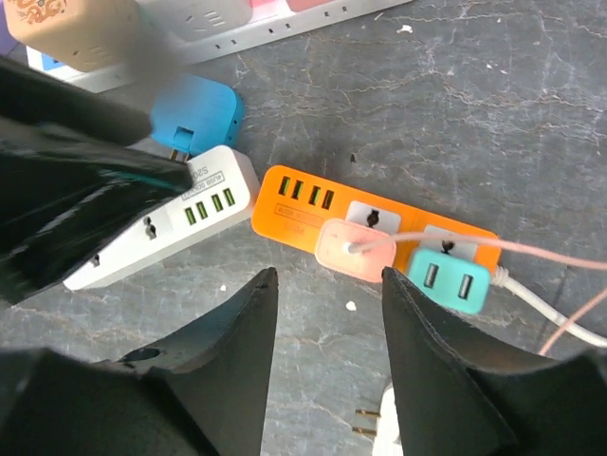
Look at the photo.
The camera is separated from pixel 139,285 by 33.3 cm.
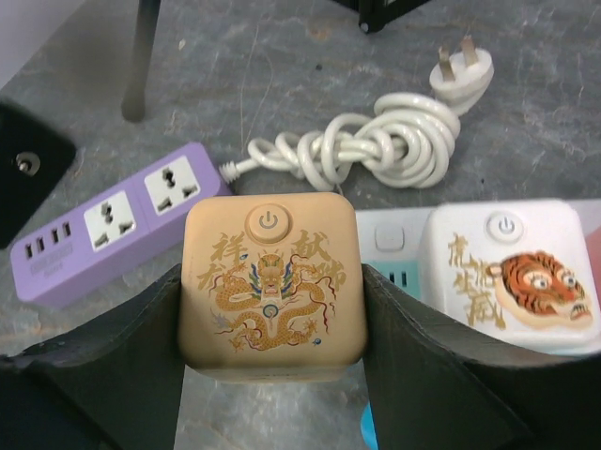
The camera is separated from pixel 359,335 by 11.6 cm.
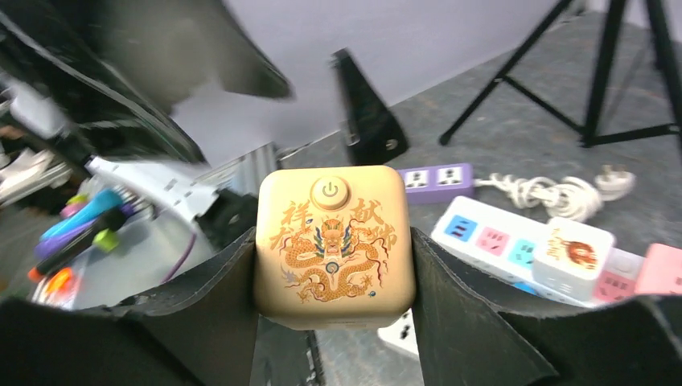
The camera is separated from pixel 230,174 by 77.1 cm.
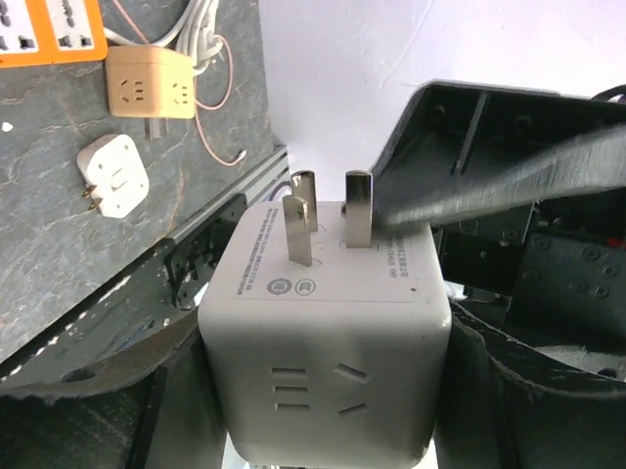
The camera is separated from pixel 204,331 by 8.9 cm.
